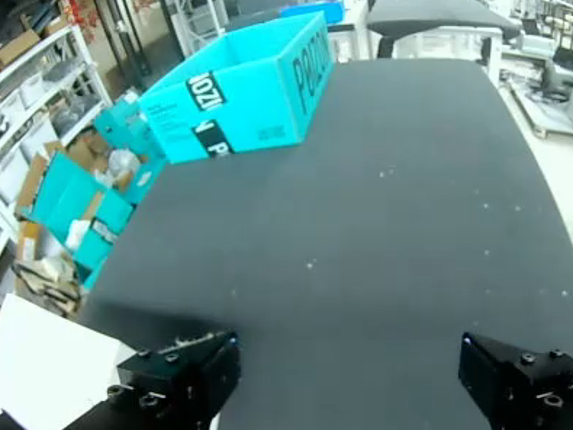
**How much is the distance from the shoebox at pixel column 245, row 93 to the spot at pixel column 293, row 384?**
~399 mm

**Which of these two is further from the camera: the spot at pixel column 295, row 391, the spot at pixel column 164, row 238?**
the spot at pixel column 164, row 238

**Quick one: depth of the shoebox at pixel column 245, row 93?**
~449 mm

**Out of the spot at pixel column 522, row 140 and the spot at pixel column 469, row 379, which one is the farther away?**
the spot at pixel column 522, row 140

